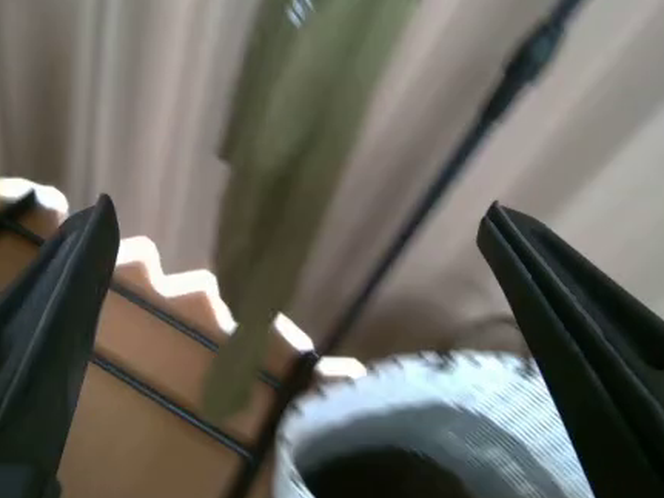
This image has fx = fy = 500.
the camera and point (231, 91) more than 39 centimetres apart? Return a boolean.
true
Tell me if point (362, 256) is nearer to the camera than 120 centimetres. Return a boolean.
true
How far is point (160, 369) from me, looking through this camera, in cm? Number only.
97.1
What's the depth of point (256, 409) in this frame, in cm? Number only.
100.4
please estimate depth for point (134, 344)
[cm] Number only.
97.8
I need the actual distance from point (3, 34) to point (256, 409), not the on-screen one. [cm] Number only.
88.2
